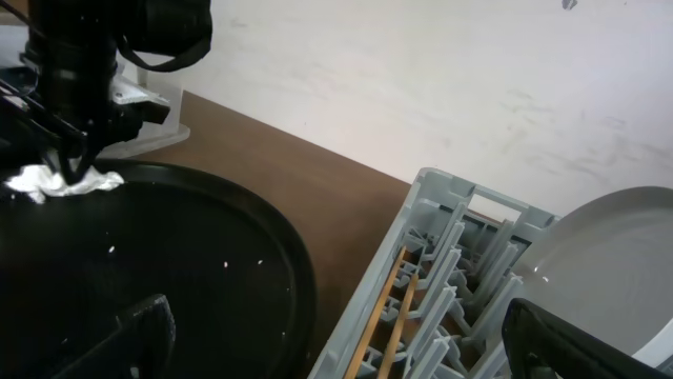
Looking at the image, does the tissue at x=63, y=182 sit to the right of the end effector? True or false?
false
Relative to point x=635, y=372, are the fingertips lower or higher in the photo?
higher
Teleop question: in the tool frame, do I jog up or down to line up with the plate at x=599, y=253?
down
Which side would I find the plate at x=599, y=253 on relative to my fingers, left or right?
right
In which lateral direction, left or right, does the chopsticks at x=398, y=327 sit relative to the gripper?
right
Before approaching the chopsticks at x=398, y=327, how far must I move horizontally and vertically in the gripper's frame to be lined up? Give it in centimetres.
right 5.6 centimetres; down 16.6 centimetres
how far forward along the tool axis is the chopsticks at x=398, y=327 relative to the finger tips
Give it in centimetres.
approx. 15.1 centimetres
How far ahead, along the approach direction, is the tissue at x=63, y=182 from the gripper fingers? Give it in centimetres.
approx. 24.5 centimetres
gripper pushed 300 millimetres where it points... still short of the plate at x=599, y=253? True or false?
false
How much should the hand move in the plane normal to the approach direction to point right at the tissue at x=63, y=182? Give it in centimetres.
left 28.0 centimetres; down 6.8 centimetres
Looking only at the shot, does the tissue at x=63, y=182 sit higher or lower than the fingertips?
higher
